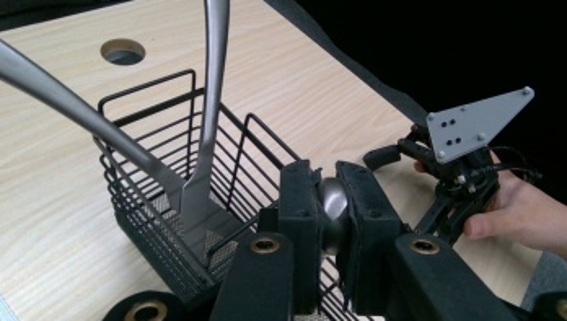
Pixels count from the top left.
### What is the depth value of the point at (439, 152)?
Around 29.0 cm

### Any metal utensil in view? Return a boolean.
True

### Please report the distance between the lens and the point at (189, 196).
Around 23.6 cm

